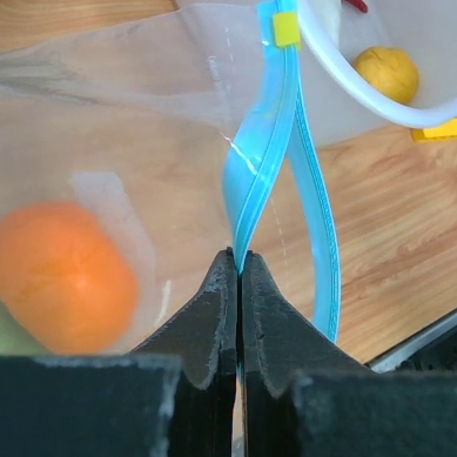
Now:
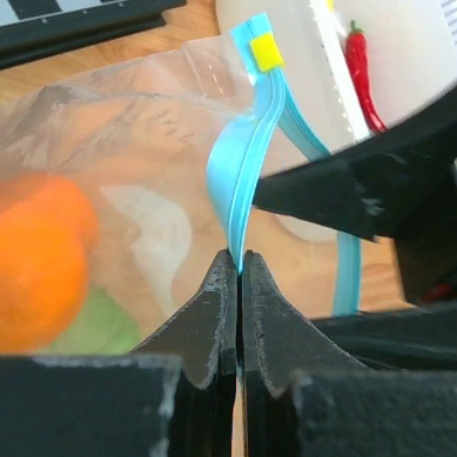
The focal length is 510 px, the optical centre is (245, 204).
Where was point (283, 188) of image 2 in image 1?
moved
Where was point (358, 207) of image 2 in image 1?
moved
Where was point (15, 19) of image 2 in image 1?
out of view
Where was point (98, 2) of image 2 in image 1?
out of view
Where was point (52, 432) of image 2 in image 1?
on the gripper
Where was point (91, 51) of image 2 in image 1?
out of view
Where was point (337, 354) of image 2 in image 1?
on the gripper
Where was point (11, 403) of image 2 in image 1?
on the gripper
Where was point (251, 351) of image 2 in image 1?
on the gripper
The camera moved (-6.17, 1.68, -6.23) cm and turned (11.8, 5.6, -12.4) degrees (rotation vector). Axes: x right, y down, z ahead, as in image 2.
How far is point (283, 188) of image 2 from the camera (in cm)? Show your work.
Same point in image 1: it moved, so can't triangulate
Estimated depth: about 22.1 cm
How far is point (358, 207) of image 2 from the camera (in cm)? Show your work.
Same point in image 1: it moved, so can't triangulate
Estimated depth: about 22.9 cm
